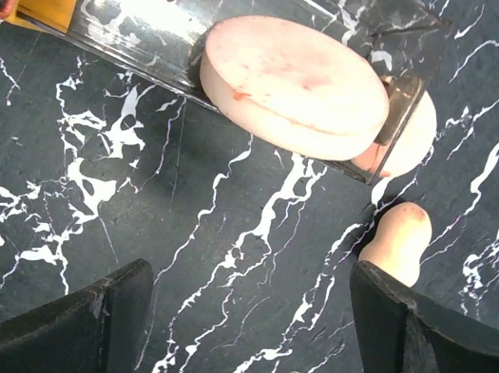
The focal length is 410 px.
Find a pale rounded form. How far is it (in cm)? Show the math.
Location: (291, 84)
Endpoints: (205, 43), (379, 129)
Size in the image = √((379 − 205)² + (129 − 43)²) = 194 px
Physical size ≈ 8.3 cm
Depth = focal length × physical size / size in the image = 410 × 8.3 / 194 = 17.5 cm
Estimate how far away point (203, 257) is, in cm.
25.9
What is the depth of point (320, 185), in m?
0.258
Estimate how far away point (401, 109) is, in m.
0.202
